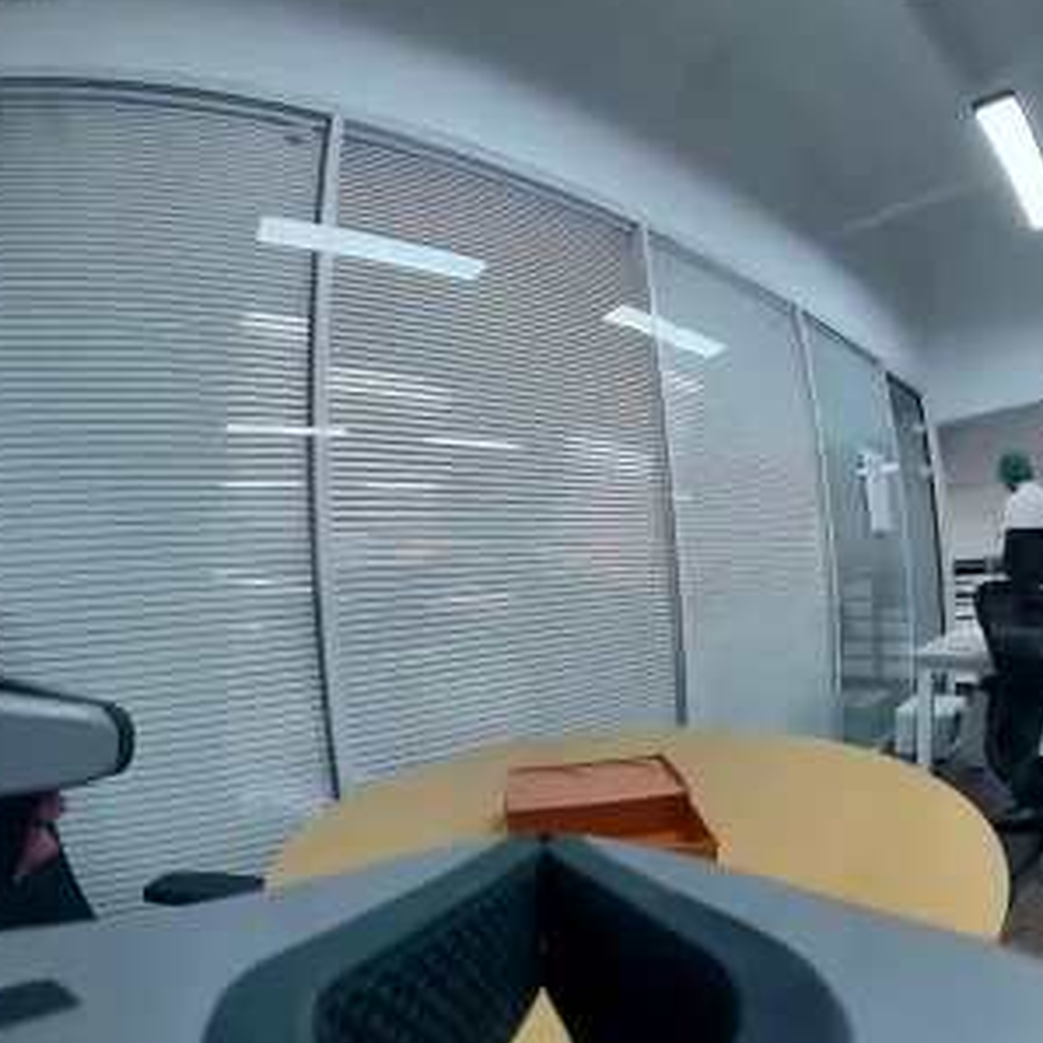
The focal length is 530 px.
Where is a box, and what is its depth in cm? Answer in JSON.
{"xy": [628, 796], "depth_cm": 64.4}
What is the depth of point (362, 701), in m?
1.133
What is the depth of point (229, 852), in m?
0.952
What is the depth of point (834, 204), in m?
2.766
